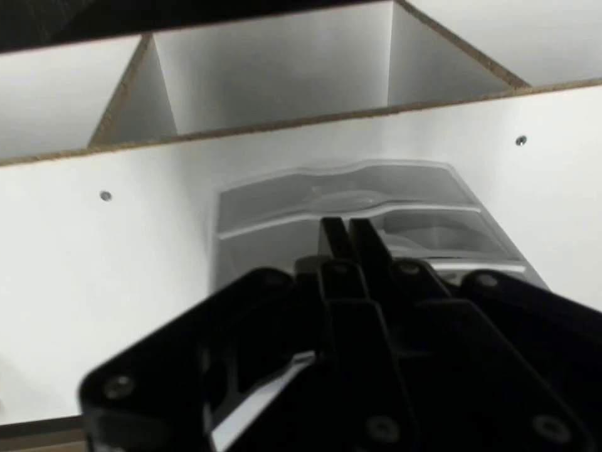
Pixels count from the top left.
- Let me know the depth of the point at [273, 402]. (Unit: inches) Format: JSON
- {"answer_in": 3.3}
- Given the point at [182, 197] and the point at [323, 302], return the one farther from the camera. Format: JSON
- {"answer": "point at [182, 197]"}
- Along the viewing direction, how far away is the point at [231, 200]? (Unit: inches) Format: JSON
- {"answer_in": 12.3}
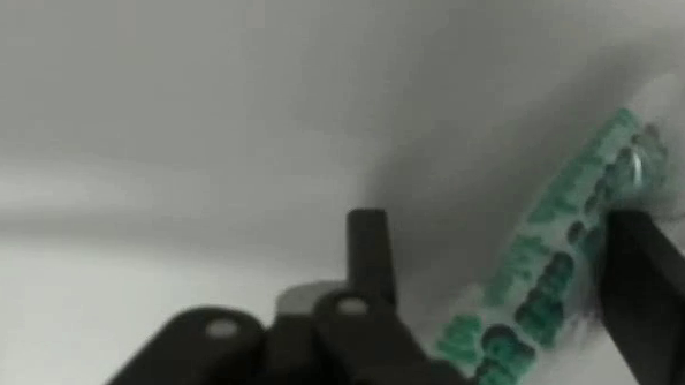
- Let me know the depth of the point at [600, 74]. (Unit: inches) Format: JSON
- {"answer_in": 6.7}
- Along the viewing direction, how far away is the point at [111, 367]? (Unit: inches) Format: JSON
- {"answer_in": 6.6}
